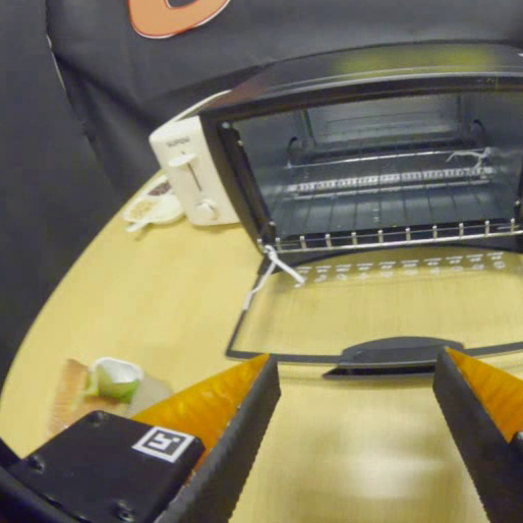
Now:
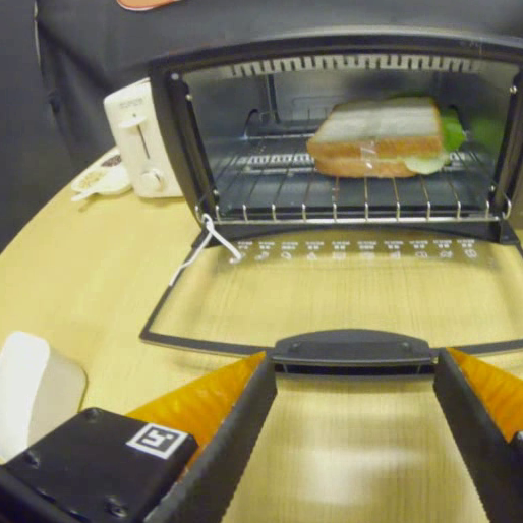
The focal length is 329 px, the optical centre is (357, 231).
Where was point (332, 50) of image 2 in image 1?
[365, 96]
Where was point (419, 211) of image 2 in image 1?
[453, 228]
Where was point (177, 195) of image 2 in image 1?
[232, 223]
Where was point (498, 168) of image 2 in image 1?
[520, 185]
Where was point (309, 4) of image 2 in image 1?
[327, 21]
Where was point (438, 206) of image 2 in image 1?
[469, 222]
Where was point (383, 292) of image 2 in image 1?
[428, 302]
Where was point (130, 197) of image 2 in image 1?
[184, 225]
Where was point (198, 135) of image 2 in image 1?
[252, 174]
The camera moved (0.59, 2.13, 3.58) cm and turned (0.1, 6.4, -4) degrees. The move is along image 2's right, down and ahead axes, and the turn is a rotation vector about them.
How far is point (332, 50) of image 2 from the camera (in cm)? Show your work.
Match in image 1: (365, 96)
Lens distortion: too large to triangulate
Depth by eye ≈ 16.7 cm
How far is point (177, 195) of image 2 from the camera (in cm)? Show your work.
Match in image 1: (232, 223)
Lens distortion: too large to triangulate
Depth by eye ≈ 33.9 cm
